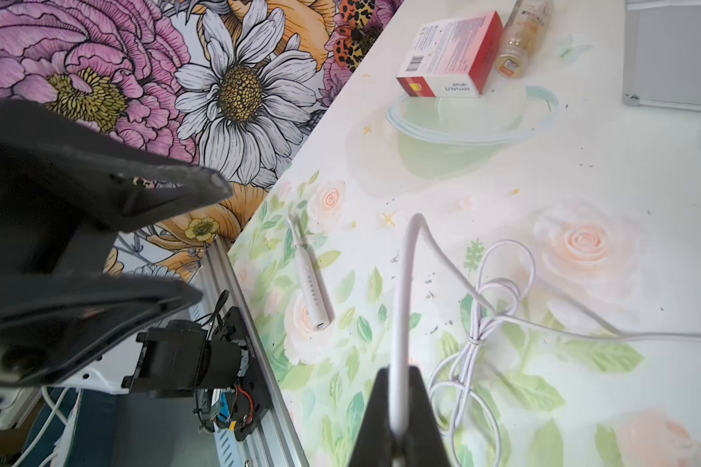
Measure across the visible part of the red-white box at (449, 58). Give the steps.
Real size ≈ 11.4 cm
Edge pixels: (449, 19), (449, 96)
Size in the image = 96 - 19 = 77 px
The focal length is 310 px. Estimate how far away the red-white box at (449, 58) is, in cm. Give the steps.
Depth = focal length · real size / size in the image = 310 · 11.4 / 77 = 45.9 cm
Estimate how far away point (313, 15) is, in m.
0.62
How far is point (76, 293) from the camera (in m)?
0.10
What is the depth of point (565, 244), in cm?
31.3
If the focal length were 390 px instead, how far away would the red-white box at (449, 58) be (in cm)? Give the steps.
Depth = focal length · real size / size in the image = 390 · 11.4 / 77 = 57.7 cm
